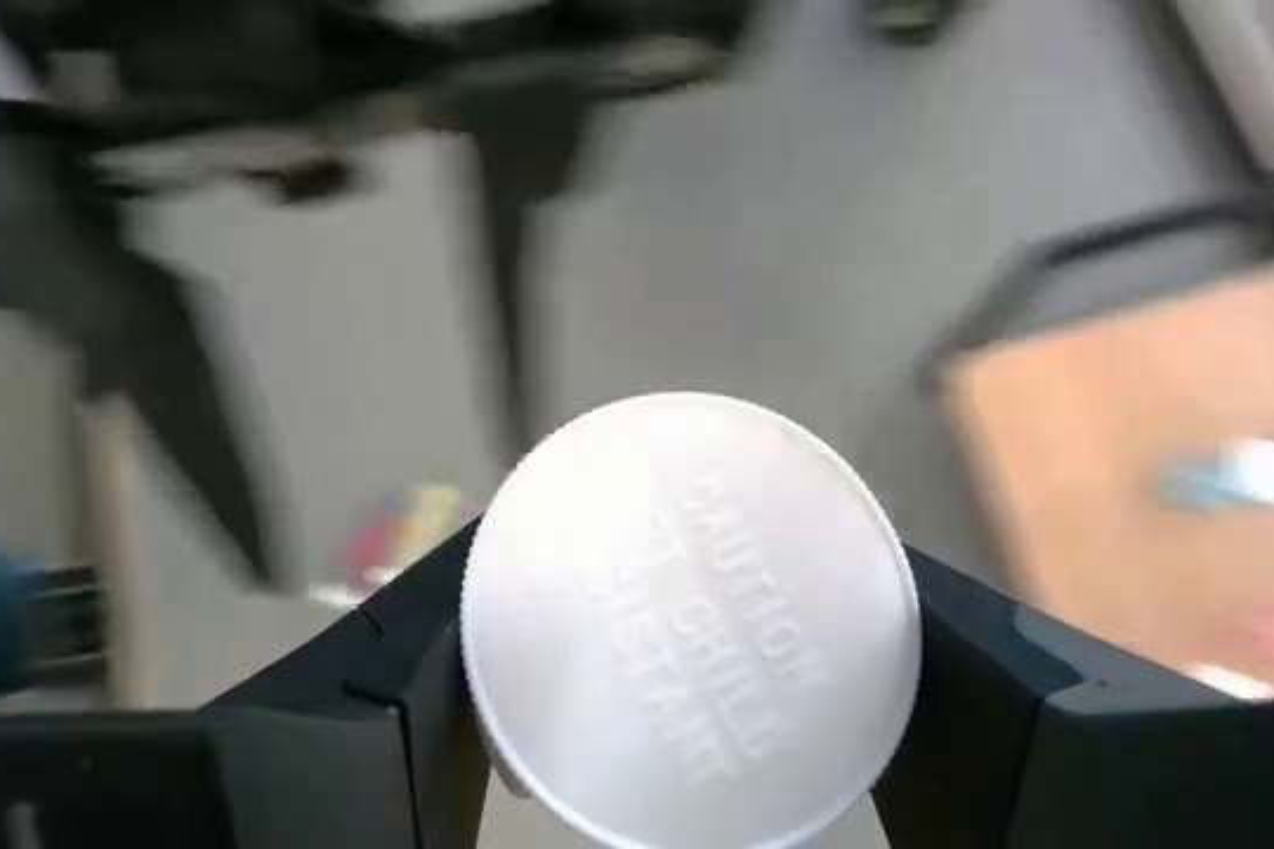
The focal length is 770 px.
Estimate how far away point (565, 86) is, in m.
0.122
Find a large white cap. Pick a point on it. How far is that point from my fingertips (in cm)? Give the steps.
Where the fingertips would meet: at (682, 554), depth ≈ 10.9 cm
Large white cap: at (692, 626), depth ≈ 7.0 cm
Ahead = object depth - fingertip depth = 7.0 - 10.9 = -3.9 cm
Right of the fingertips ≈ -0.3 cm
Down from the fingertips ≈ 0.0 cm
Distance = √(ahead² + right² + down²) = √((-3.9)² + (-0.3)² + 0.0²) = 3.9 cm
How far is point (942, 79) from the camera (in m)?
0.482
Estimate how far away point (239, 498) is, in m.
0.139
